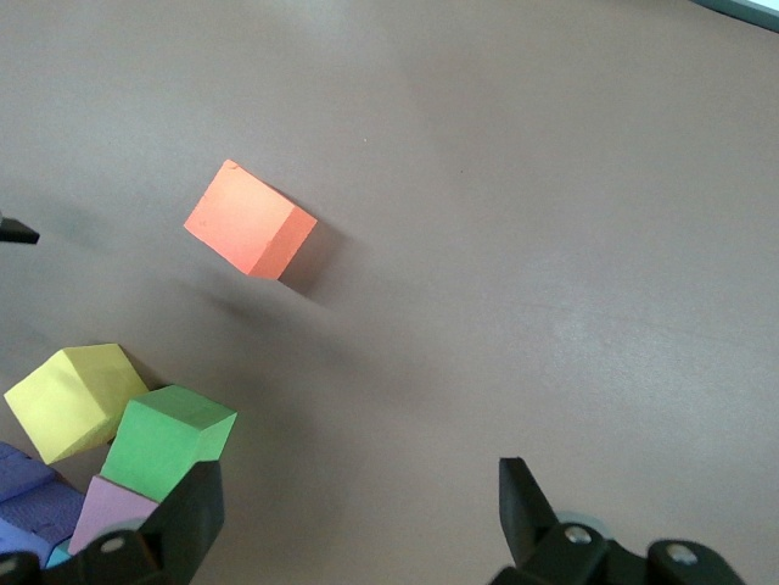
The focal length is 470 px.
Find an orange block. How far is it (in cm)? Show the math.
Position in the image: (241, 218)
Edge pixels: (204, 194), (294, 255)
Span in the image = sqrt((294 - 204)**2 + (255 - 194)**2) = 109 px
Actual span ~ 7.8 cm
Distance = focal length * actual span / span in the image = 470 * 7.8 / 109 = 33.6 cm
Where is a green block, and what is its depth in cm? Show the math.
Position in the image: (172, 429)
Edge pixels: (144, 495), (191, 391)
Span in the image = sqrt((191 - 144)**2 + (495 - 391)**2) = 114 px
Actual span ~ 8.3 cm
Distance = focal length * actual span / span in the image = 470 * 8.3 / 114 = 34.2 cm
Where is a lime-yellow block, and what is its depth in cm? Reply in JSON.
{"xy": [68, 405], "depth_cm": 34.2}
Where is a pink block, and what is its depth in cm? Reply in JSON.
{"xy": [112, 508], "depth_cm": 33.1}
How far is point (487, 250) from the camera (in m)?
0.362
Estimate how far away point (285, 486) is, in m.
0.379
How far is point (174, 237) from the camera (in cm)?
39.8
